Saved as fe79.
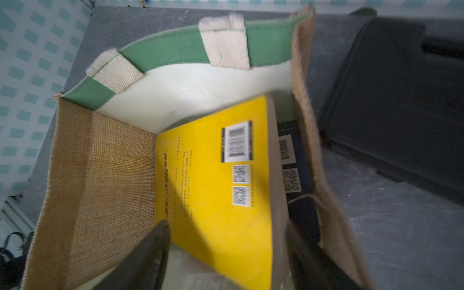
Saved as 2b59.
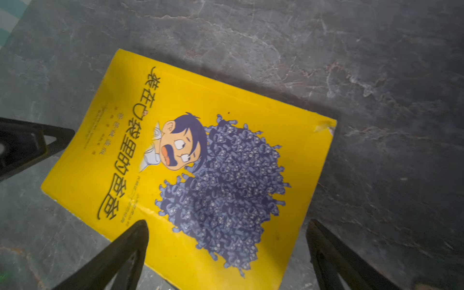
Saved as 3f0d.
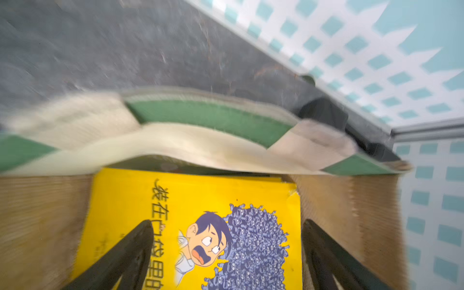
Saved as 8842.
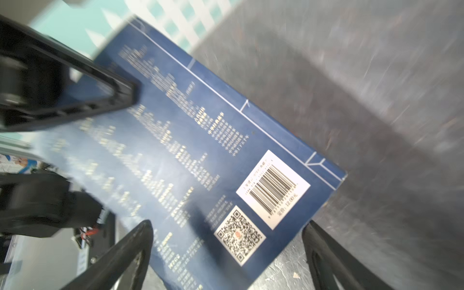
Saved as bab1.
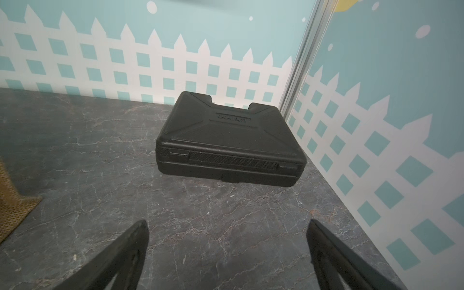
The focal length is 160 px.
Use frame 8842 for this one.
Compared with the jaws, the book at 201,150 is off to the left.
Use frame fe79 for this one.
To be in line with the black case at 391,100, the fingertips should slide 0.216 m to the right.
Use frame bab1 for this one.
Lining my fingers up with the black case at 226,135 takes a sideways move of 0.005 m to the left.
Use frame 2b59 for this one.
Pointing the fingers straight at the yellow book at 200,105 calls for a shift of 0.023 m to the left and 0.052 m up.
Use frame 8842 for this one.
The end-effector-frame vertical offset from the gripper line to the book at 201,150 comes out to 0.032 m up.
